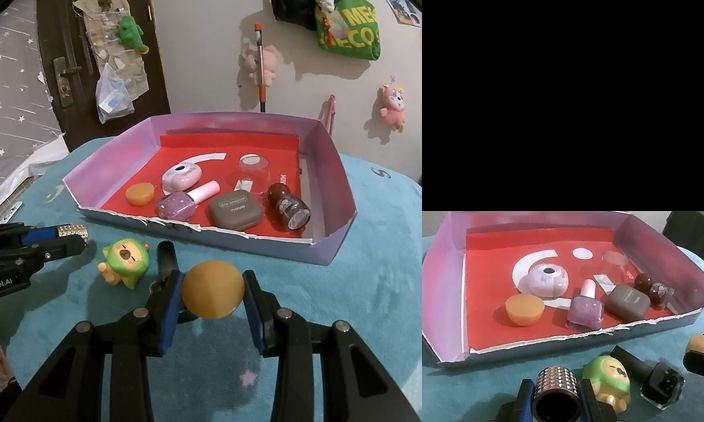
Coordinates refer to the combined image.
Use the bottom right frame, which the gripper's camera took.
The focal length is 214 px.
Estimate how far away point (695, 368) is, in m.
0.147
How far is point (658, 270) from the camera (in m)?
0.303
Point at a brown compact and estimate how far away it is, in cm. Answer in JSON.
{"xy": [627, 302], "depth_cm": 22.8}
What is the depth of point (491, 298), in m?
0.229
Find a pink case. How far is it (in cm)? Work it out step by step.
Position in the image: (547, 279)
Edge pixels: (528, 272), (566, 289)
Apparent size = √((566 - 528)² + (289 - 272)²) = 42 px
Physical size ≈ 4.8 cm
Depth = focal length · physical size / apparent size = 214 · 4.8 / 42 = 24.5 cm
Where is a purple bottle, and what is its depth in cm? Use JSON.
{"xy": [586, 310], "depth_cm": 20.5}
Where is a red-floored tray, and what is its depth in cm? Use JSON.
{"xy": [453, 305], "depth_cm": 20.9}
